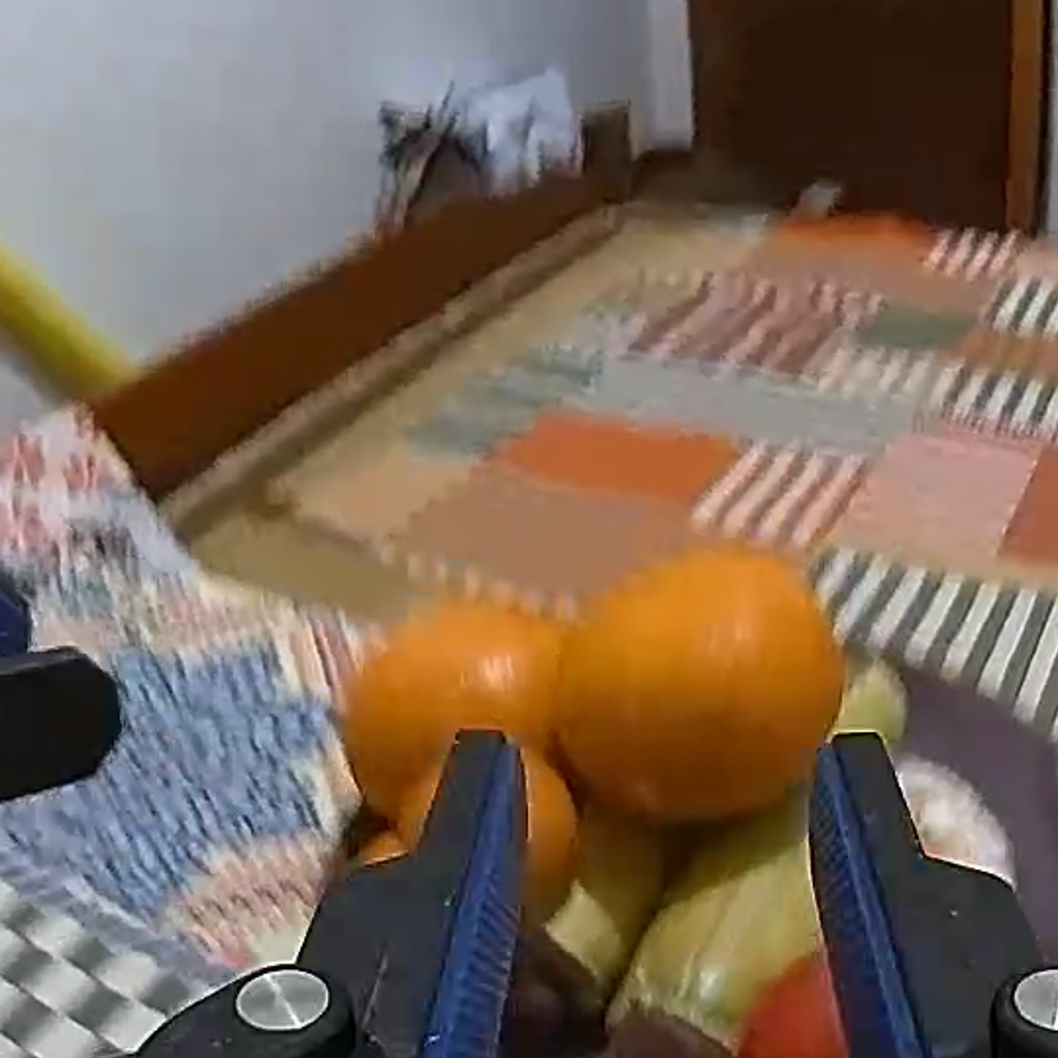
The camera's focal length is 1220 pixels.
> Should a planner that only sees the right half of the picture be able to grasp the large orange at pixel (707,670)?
Yes.
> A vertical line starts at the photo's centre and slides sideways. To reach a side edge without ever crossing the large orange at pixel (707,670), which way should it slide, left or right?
Left.
